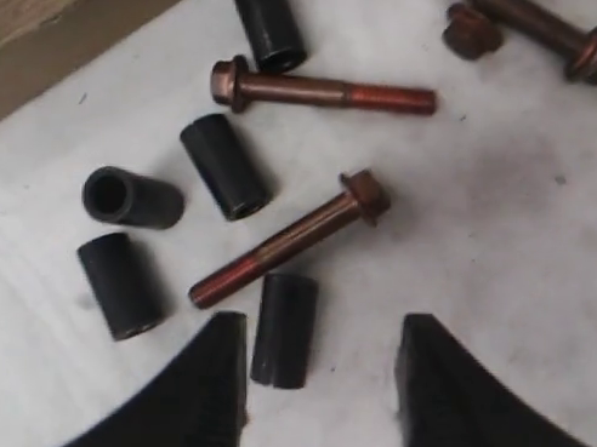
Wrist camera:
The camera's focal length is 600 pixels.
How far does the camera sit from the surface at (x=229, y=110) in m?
about 0.215m
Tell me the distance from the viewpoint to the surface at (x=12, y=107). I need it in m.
about 0.224m
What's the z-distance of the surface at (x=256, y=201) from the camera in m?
about 0.202m
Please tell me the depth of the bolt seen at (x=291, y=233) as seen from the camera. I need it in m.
about 0.197m
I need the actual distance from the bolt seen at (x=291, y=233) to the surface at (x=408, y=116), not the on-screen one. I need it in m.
about 0.058m
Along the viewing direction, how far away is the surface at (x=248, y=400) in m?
about 0.202m
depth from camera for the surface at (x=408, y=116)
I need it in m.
about 0.205m
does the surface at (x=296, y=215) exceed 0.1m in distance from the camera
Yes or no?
yes
